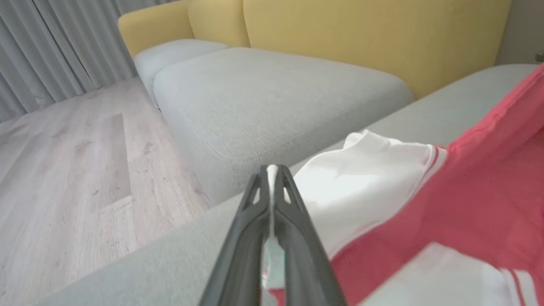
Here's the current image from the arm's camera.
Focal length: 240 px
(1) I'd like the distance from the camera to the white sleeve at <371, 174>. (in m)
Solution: 0.142 metres.
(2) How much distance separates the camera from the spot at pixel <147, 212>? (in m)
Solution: 0.887 metres.
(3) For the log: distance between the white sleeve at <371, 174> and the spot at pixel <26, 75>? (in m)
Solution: 3.663 metres.
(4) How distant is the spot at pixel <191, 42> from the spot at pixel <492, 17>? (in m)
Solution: 1.839 metres.
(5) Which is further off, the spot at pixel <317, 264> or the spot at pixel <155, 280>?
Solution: The spot at pixel <155, 280>.
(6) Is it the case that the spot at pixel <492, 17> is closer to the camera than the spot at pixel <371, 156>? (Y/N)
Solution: N.
